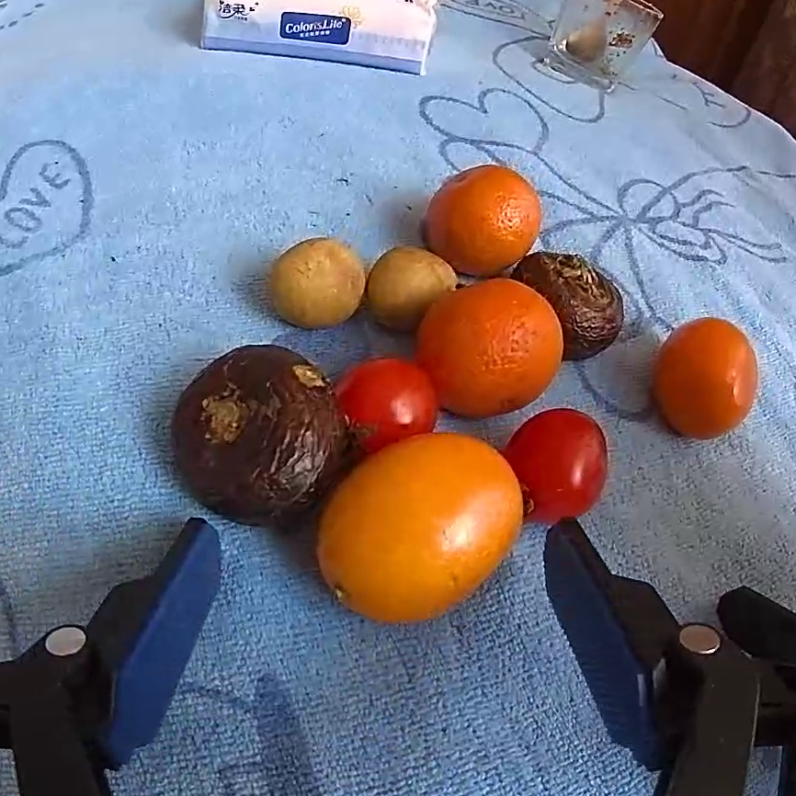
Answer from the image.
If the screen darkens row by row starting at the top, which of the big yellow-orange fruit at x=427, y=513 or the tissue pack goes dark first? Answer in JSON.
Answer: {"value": "the tissue pack"}
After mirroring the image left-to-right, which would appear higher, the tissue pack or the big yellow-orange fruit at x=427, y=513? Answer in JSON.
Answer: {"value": "the tissue pack"}
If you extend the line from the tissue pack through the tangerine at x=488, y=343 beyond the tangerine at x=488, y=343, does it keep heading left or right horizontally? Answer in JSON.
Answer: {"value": "right"}
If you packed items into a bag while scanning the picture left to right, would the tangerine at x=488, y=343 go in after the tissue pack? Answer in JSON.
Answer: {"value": "yes"}
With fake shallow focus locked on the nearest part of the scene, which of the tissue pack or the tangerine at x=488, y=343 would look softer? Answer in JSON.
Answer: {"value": "the tissue pack"}
